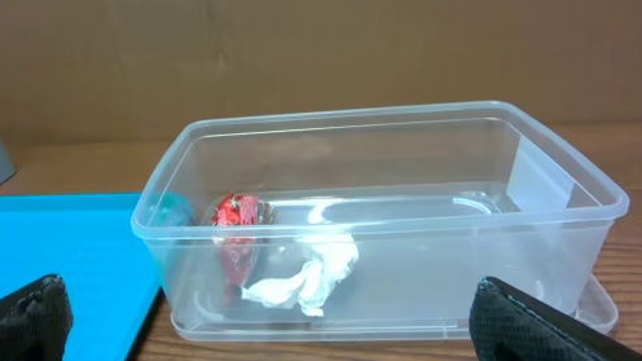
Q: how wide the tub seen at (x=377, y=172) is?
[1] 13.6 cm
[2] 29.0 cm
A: 2
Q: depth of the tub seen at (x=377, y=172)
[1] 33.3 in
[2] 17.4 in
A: 2
